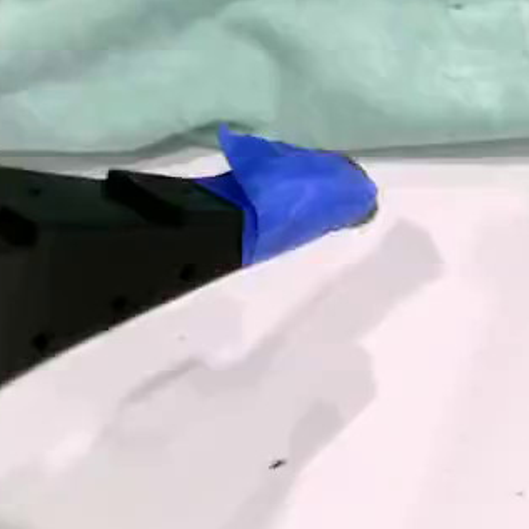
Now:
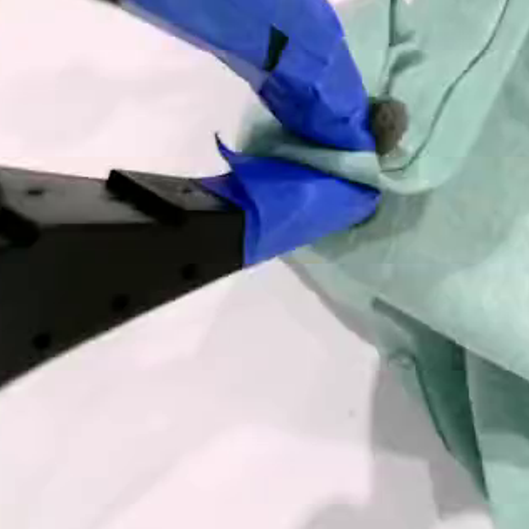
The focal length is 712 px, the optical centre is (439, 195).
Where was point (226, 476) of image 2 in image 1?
out of view
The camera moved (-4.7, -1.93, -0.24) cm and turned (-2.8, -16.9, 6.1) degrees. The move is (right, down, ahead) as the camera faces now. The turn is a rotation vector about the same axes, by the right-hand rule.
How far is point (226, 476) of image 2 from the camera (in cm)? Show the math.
Match in image 1: out of view, so can't triangulate
Estimated depth ≈ 21.4 cm
